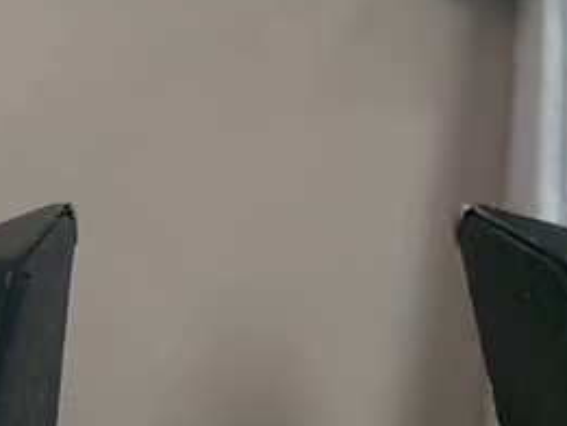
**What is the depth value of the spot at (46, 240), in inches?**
3.4

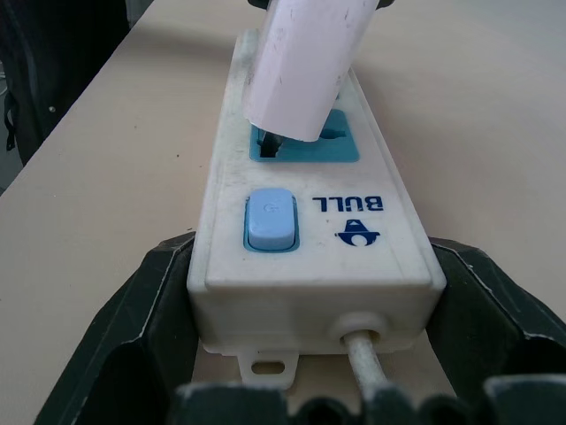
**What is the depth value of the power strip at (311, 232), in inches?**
3.2

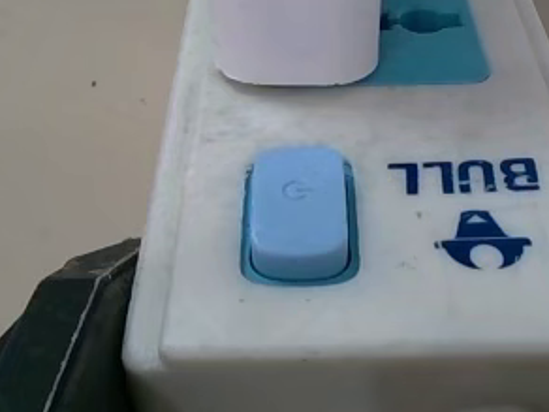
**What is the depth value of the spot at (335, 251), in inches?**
3.0

